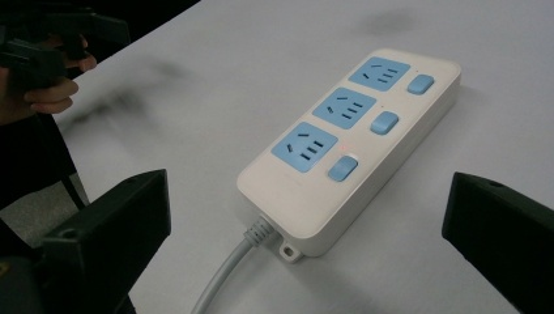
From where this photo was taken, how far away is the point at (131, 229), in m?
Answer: 0.068 m.
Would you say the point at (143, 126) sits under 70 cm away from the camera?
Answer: Yes.
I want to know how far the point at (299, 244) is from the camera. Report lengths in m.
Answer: 0.156 m.
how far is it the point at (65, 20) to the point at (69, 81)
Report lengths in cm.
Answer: 6.5 cm.
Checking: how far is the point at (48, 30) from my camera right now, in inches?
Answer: 11.6 in.
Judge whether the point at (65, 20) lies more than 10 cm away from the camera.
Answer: Yes.
